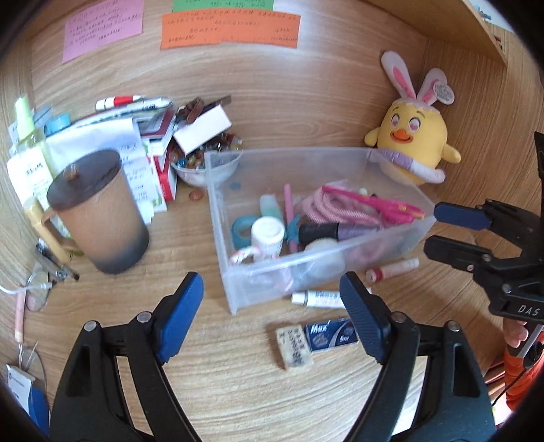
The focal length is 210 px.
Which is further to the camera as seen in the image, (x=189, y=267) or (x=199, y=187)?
(x=199, y=187)

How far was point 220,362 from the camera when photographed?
142mm

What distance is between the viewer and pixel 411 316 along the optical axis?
0.18 m

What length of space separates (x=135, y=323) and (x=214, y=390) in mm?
115

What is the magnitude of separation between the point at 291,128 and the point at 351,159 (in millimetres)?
127

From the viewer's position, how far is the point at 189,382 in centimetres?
12.4

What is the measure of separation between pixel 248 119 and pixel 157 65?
0.586 feet

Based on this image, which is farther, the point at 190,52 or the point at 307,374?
the point at 190,52

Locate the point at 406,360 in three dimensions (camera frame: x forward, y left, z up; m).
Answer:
(0.045, -0.043, -0.045)

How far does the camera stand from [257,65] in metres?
0.26

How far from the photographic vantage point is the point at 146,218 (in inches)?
9.64

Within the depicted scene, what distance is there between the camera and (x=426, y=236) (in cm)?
26.9

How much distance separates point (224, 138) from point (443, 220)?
0.962ft

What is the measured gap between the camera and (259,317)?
0.579 feet

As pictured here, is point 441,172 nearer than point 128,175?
No

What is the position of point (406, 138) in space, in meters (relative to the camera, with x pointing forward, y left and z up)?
(0.297, -0.240, 0.145)

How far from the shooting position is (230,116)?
30.5 cm

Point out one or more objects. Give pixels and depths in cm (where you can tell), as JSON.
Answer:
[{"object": "white pill bottle", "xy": [267, 235], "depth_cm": 17.7}, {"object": "clear bin", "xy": [306, 262]}, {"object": "bench", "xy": [238, 381], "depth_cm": 13.2}]
